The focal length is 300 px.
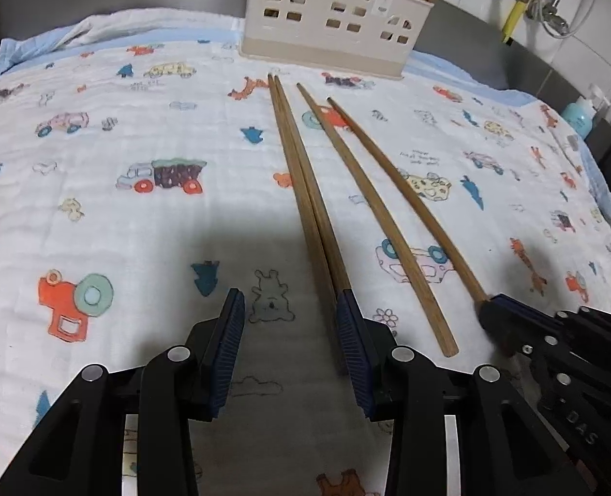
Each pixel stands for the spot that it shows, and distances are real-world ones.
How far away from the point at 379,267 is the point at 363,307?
26 millimetres

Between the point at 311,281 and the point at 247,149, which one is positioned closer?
the point at 311,281

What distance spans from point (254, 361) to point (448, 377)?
0.08m

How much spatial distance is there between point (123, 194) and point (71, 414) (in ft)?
0.42

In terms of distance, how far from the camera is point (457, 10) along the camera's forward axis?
311 millimetres

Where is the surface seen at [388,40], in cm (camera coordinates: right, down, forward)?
(9.4, -22.0, 25.6)

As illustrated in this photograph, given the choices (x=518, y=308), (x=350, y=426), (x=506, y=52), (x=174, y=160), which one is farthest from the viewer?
(x=506, y=52)

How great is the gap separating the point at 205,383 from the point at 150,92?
0.746 ft

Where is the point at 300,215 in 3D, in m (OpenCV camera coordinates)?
(-0.003, -0.018, 0.164)

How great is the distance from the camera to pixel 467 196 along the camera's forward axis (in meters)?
0.21

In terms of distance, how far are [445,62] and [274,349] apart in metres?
0.51

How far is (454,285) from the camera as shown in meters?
0.16

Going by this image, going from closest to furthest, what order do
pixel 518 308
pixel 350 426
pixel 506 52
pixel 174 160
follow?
pixel 350 426 → pixel 518 308 → pixel 174 160 → pixel 506 52

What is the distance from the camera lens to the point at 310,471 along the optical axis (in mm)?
98

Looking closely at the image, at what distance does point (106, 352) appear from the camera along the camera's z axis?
0.10 m

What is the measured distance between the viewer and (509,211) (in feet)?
0.71

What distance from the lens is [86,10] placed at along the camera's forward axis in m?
0.21

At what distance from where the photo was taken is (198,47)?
253 mm

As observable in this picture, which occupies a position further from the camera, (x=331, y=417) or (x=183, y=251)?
(x=183, y=251)

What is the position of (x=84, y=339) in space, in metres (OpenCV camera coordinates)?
(-0.097, 0.043, 0.101)

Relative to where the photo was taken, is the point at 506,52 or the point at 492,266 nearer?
the point at 492,266

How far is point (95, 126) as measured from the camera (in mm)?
164

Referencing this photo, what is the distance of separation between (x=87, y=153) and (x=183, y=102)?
0.278 feet
